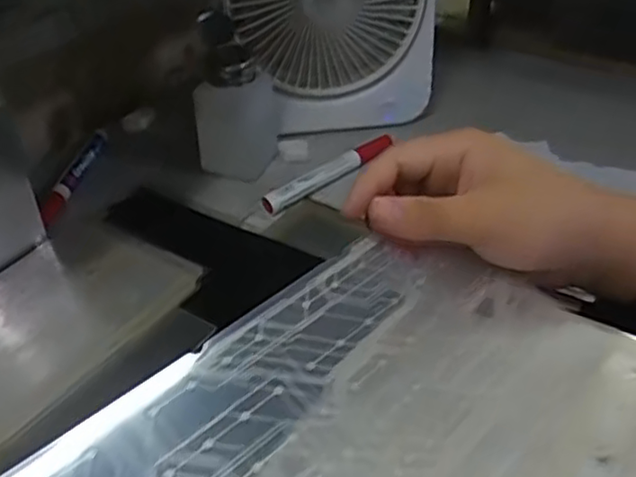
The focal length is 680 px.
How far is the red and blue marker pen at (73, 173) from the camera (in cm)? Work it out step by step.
Opposite edges: (104, 131), (42, 222)
Physical size across the view ~ 9.2 cm
Size in the image = sqrt((104 - 42)**2 + (222 - 131)**2) = 110 px
Depth = focal length * physical size / size in the image = 680 * 9.2 / 110 = 56.9 cm
